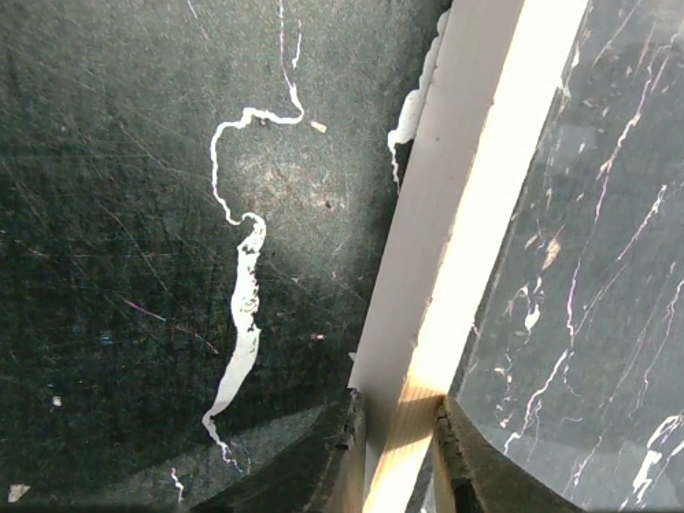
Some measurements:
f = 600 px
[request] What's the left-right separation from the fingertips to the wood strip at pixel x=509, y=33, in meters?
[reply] right 0.021 meters
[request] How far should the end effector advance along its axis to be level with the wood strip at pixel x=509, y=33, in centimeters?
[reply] 2.6 centimeters
